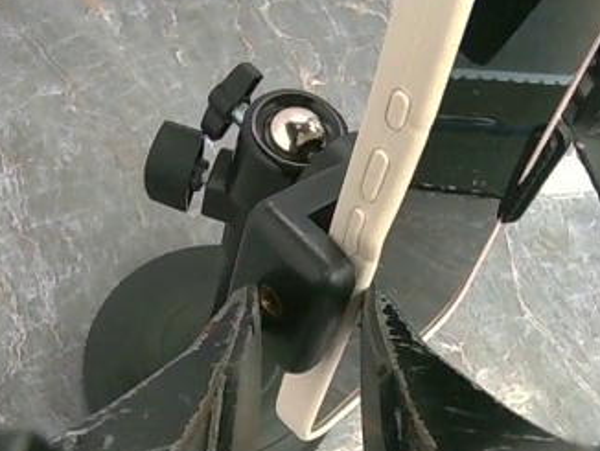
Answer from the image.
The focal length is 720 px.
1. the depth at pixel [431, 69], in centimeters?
10.2cm
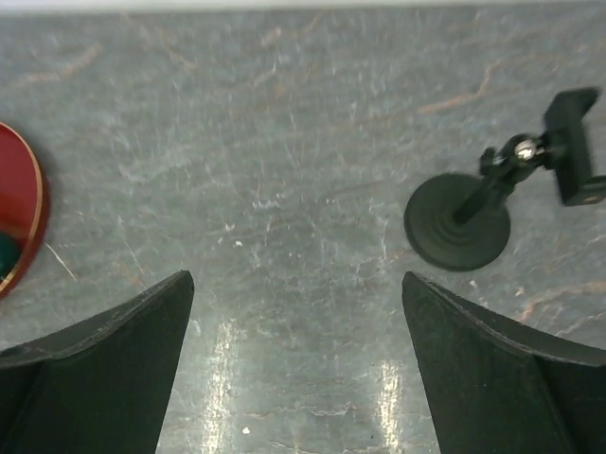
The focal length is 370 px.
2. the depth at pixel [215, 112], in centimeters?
49.4cm
